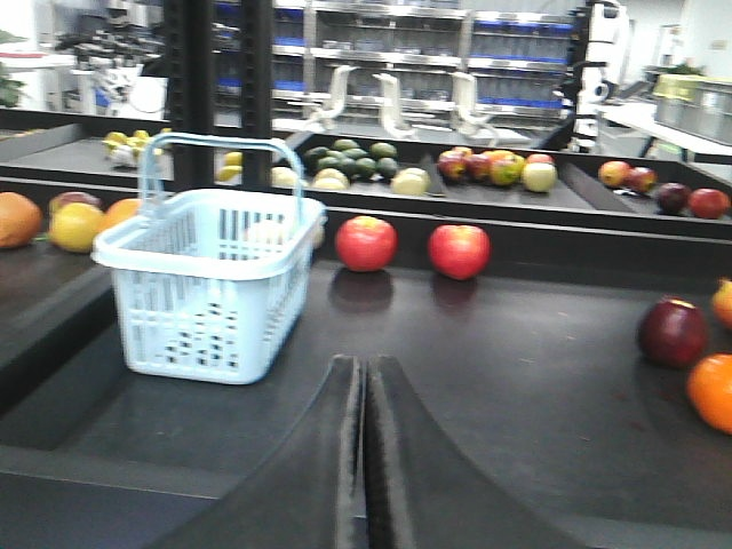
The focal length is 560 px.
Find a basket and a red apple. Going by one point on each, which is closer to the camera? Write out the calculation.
Basket: pixel (209, 265), depth ≈ 53.0 cm
Red apple: pixel (671, 331), depth ≈ 67.9 cm
Comparison: 53.0 < 67.9
Closer to the camera: basket
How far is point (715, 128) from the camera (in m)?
2.222
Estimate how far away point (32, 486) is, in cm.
38.6
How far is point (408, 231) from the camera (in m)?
1.038
